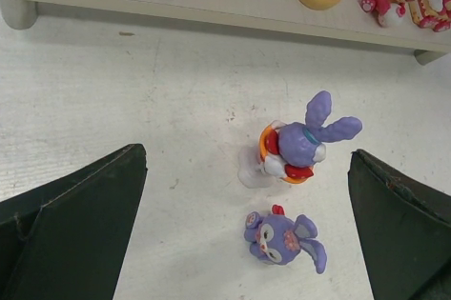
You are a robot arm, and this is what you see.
Q1. Taking the lilac bunny @ column 301, row 147 as the starting point, is the purple bunny @ column 277, row 237 up or down in the frame?
a: up
b: down
A1. b

Q2. For lining up with the purple bunny @ column 277, row 237, which lateral direction is correct for the gripper?
a: left
b: right
A2. b

Q3. Moving forward 3 cm, would the gripper's fingertips go farther than the purple bunny @ column 277, row 237?
a: No
b: Yes
A3. b

Q4. To align with the stationary gripper, must the lilac bunny @ column 301, row 147 move right?
a: Yes
b: No
A4. b

